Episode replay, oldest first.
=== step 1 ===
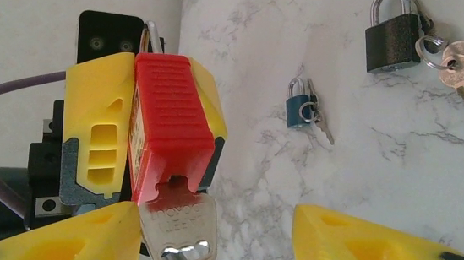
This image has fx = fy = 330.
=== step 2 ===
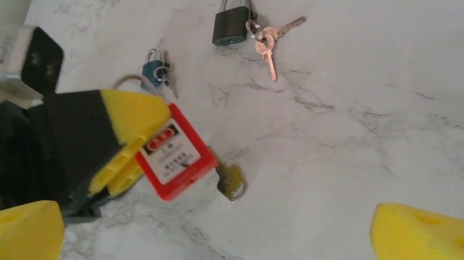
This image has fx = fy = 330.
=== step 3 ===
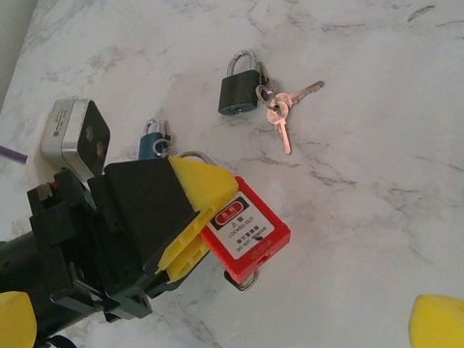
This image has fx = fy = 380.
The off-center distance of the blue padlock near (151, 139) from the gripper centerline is 6 cm left.
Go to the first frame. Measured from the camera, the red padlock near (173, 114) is 10 cm away.
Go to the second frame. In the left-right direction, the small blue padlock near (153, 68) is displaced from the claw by 6 cm left.
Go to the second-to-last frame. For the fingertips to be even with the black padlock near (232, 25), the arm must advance 20 cm.
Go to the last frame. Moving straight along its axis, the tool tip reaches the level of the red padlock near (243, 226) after 10 cm.
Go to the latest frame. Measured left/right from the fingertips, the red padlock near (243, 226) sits 1 cm right.
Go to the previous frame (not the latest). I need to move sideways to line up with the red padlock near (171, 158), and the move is 3 cm left.
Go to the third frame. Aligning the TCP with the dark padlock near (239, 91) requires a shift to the right.
